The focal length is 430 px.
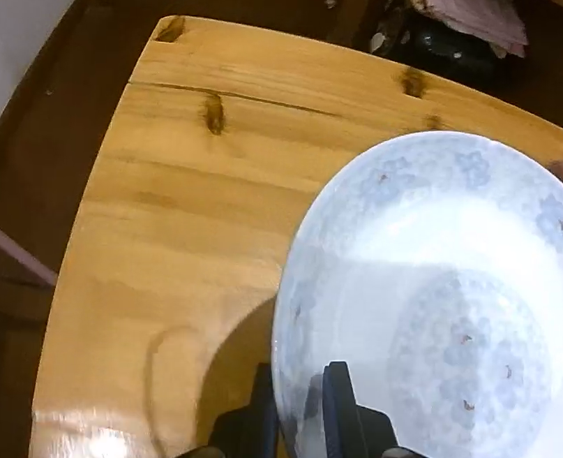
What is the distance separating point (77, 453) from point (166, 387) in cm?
6.4

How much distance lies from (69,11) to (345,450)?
4.849 ft

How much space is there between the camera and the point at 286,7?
1.27 meters

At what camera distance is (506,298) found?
0.16 metres

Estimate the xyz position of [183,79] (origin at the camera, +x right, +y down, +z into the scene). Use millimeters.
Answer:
(-75, -114, 308)

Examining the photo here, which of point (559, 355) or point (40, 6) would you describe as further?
point (40, 6)

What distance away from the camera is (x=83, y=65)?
1.14 meters

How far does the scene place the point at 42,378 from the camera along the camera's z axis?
0.20 metres

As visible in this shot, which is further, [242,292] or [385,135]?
[385,135]

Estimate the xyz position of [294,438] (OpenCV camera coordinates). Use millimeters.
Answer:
(3, 52, 99)

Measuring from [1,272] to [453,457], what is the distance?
3.285 feet

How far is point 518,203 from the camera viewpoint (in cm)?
16.9

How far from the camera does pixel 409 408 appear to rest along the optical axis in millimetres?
133

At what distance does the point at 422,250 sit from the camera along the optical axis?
0.16 m

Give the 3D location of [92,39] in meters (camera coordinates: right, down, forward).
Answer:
(-0.602, -0.616, 1.189)

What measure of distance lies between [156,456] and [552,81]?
95.4 cm

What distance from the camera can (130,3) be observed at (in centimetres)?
125.9

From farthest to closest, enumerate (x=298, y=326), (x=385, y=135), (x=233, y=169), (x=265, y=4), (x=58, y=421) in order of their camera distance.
(x=265, y=4) → (x=385, y=135) → (x=233, y=169) → (x=58, y=421) → (x=298, y=326)

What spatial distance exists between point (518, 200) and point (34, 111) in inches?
48.16

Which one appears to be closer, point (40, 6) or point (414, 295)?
point (414, 295)

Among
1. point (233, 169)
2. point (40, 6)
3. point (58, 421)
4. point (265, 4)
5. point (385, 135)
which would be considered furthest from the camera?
point (265, 4)

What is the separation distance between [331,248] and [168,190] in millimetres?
158

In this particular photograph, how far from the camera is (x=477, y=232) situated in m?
0.17
